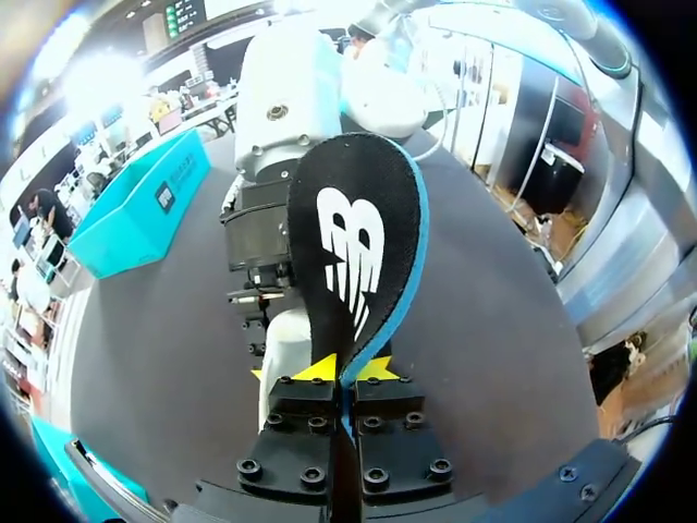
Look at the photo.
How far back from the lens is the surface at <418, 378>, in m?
0.209 m
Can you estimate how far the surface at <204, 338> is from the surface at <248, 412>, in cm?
11.4 cm
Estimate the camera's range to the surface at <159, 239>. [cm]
32.5 cm
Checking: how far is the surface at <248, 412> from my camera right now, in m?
0.193 m
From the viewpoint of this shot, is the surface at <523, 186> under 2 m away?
yes
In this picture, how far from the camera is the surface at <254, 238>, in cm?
11.3 cm
